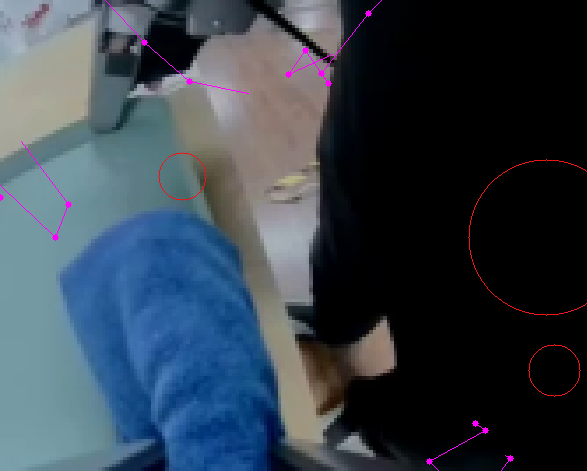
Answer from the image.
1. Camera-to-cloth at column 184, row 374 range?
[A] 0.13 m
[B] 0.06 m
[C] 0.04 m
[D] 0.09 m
[D] 0.09 m
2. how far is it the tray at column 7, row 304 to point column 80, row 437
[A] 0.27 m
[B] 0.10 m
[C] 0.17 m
[B] 0.10 m
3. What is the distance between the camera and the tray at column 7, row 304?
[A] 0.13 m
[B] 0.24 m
[A] 0.13 m
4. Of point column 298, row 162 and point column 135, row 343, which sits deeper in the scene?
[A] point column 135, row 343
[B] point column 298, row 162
[B] point column 298, row 162
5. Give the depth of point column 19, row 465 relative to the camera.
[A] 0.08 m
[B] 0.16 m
[A] 0.08 m
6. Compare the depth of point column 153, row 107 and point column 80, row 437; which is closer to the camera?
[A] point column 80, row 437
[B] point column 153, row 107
[A] point column 80, row 437
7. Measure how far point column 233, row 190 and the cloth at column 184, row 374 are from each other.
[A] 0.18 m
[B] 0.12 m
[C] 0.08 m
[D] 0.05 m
[B] 0.12 m
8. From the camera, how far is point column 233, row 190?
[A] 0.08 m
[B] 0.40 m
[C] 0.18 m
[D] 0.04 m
[C] 0.18 m
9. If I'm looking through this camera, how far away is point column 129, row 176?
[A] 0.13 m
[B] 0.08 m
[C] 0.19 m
[C] 0.19 m
